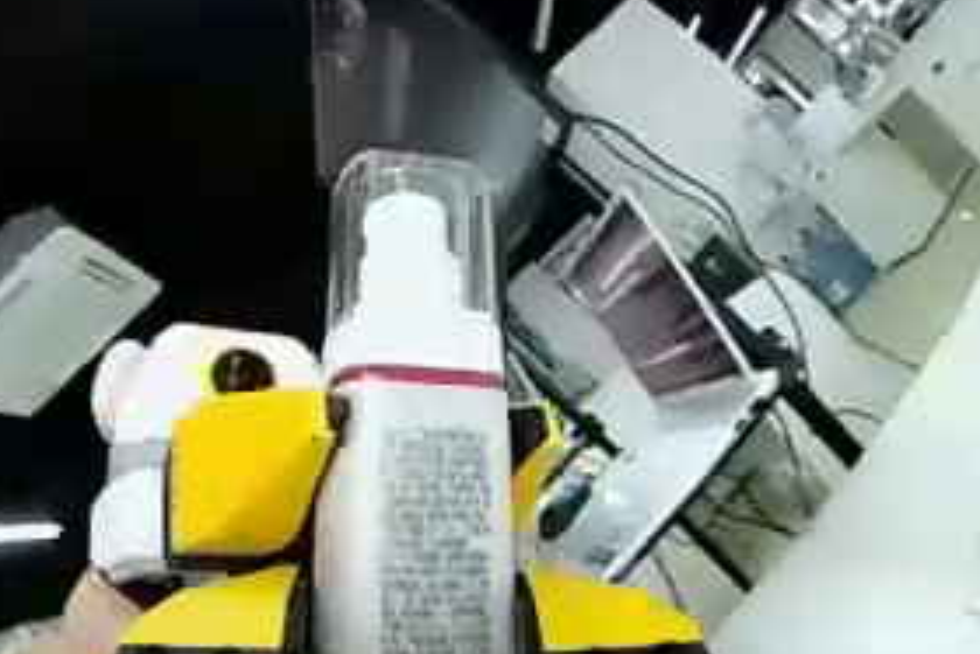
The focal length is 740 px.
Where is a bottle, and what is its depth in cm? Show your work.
Location: (411, 512)
Opposite edges: (316, 517), (509, 517)
Size in the image = 509 - 316 = 193 px
True size ≈ 2.9 cm
Depth = focal length × true size / size in the image = 740 × 2.9 / 193 = 11.1 cm
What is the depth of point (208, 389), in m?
0.231
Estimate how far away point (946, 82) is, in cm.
230.9
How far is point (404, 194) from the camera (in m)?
0.128
